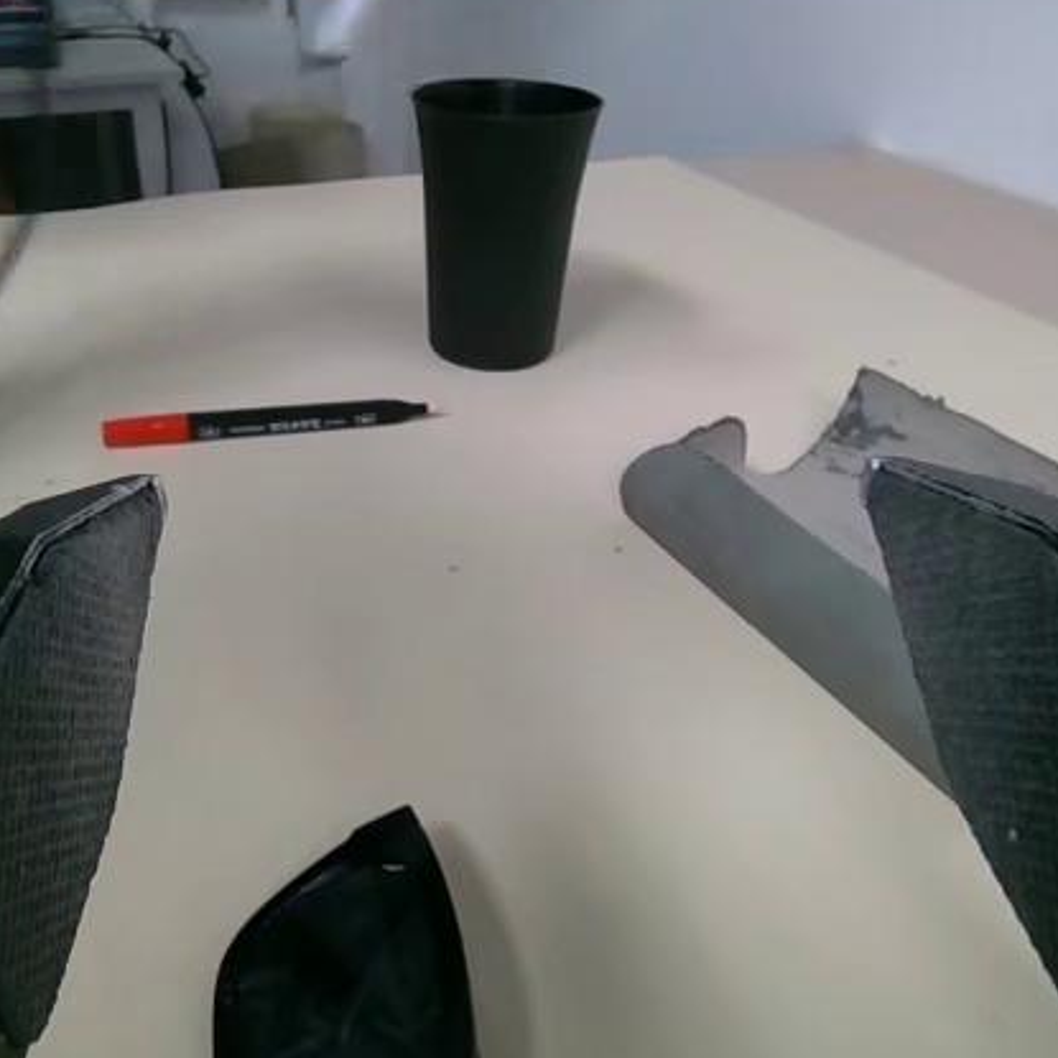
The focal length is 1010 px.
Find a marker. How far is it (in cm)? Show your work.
Location: (325, 416)
Edge pixels: (103, 435), (428, 407)
Apparent span = √((428 - 103)² + (435 - 407)²) = 326 px
True span ≈ 12.8 cm
Depth = focal length × true span / apparent span = 1010 × 12.8 / 326 = 39.7 cm
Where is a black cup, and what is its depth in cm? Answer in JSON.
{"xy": [506, 289], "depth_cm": 43.3}
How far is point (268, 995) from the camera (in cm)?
18.8
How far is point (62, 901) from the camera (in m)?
0.074
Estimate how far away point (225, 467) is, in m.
0.379
